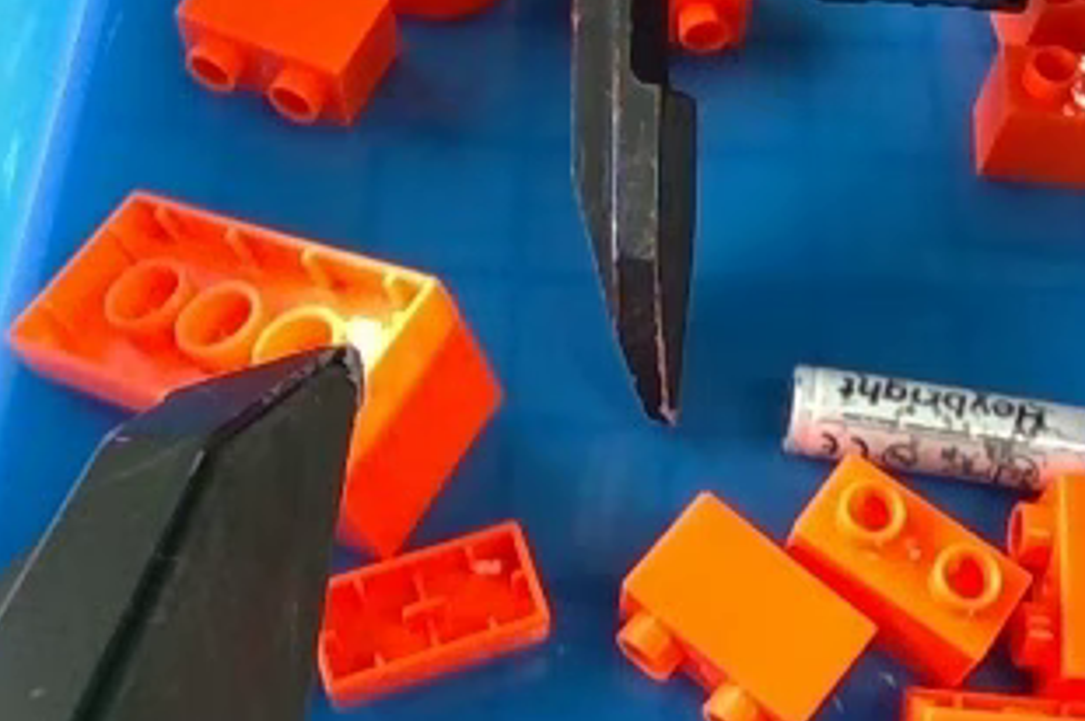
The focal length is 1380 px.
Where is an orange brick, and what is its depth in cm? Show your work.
Position in the image: (936, 586)
Endpoints: (811, 506), (996, 639)
Size in pixels = √((996 - 811)² + (639 - 506)²) = 228 px
Actual size ≈ 2.9 cm
Distance from the camera = focal length · actual size / size in pixels = 1380 · 2.9 / 228 = 17.6 cm
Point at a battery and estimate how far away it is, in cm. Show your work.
Position in the image: (904, 425)
Endpoints: (935, 473), (949, 386)
Size in pixels = √((949 - 935)² + (473 - 386)²) = 88 px
Actual size ≈ 1.2 cm
Distance from the camera = focal length · actual size / size in pixels = 1380 · 1.2 / 88 = 18.8 cm
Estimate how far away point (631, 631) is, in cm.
17.9
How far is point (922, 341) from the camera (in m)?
0.212
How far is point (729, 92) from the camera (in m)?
0.232
